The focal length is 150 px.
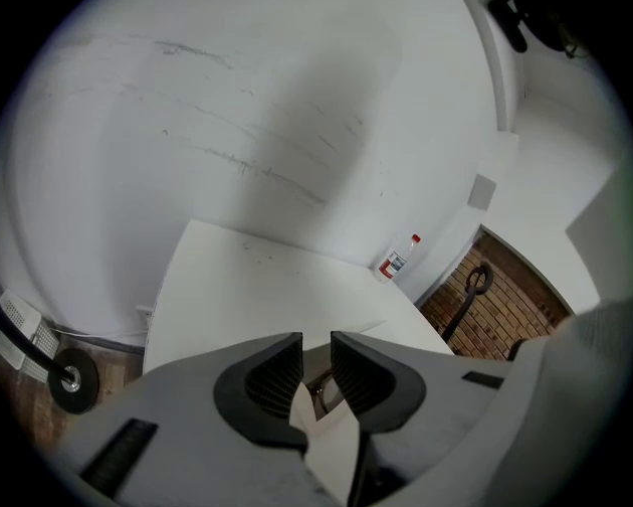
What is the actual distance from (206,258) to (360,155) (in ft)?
1.294

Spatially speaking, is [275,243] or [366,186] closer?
[275,243]

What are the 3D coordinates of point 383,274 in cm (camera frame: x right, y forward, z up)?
(25.7, 55.4, -8.0)

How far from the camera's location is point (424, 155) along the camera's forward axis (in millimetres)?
401

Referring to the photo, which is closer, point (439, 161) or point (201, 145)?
point (201, 145)

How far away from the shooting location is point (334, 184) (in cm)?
35.0

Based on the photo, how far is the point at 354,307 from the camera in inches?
13.23

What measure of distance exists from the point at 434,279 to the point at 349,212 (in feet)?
2.993

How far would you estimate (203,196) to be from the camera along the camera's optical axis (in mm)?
242

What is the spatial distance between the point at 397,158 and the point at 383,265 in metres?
0.378

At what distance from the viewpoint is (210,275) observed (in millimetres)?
193

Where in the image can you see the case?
(323, 390)

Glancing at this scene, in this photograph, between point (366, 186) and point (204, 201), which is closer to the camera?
point (204, 201)

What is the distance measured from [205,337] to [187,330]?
21mm

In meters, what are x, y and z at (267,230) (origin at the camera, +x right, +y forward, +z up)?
(-0.116, 0.350, 0.054)

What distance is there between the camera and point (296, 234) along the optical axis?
1.289 feet

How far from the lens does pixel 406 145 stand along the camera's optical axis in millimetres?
354

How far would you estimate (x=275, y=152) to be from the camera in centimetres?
25.5
